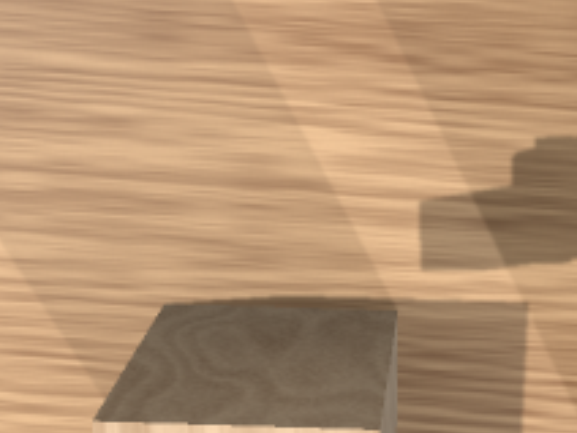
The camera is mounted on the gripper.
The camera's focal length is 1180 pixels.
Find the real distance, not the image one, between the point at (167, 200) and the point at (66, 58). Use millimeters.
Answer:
26 mm
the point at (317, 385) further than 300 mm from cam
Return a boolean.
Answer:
false
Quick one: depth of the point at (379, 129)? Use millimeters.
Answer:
179 mm
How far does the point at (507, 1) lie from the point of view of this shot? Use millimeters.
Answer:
169 mm
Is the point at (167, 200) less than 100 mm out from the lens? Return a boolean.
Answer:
false
